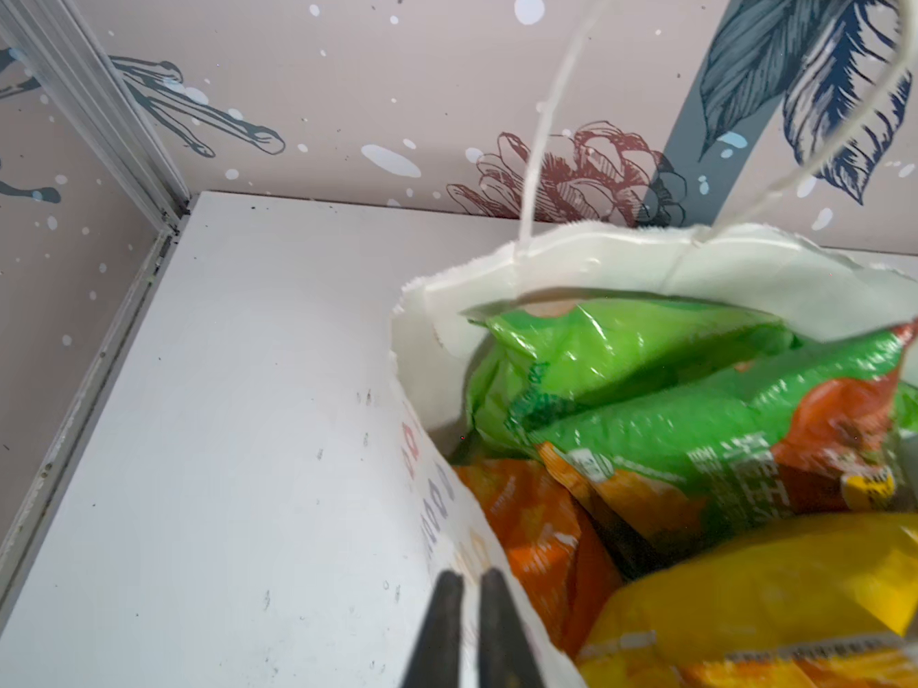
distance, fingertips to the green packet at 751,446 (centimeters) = 13
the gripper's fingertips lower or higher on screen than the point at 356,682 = higher
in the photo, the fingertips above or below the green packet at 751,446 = below
